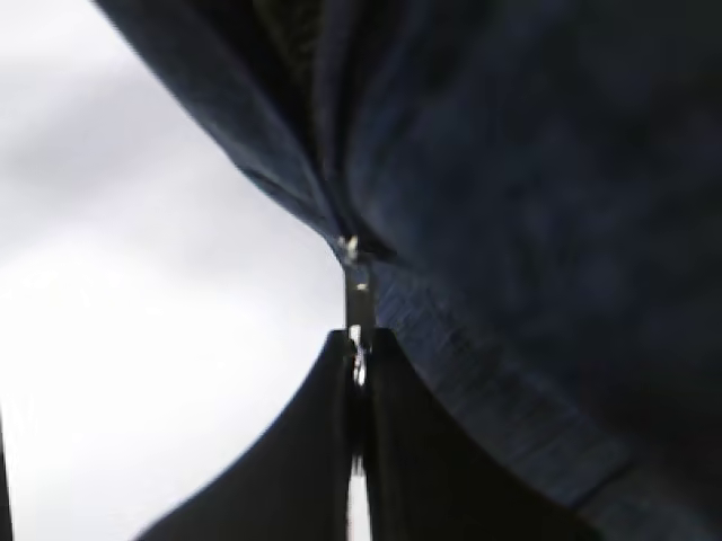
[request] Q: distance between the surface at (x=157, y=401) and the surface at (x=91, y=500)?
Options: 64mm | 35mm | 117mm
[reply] 35mm
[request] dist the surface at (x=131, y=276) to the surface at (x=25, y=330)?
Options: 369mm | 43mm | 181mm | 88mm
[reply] 43mm
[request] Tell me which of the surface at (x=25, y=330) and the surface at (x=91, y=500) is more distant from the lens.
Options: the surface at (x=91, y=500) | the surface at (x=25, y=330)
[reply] the surface at (x=25, y=330)
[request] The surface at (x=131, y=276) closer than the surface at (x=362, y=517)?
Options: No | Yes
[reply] No
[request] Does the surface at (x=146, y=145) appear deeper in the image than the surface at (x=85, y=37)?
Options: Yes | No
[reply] No
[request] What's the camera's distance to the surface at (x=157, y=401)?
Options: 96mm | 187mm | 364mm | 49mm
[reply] 187mm
